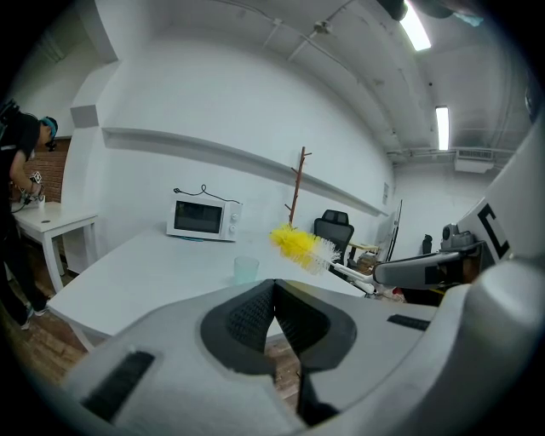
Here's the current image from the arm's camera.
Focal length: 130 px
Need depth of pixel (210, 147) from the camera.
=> The camera is 102.0cm from pixel (210, 147).
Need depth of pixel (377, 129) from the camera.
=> The camera is 192.6cm from pixel (377, 129).
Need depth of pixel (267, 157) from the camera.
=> The camera is 114.9cm from pixel (267, 157).
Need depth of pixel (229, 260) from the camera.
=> The camera is 55.0cm from pixel (229, 260).
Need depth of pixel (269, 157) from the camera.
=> The camera is 115.7cm from pixel (269, 157).
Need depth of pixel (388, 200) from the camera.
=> The camera is 277.8cm from pixel (388, 200).
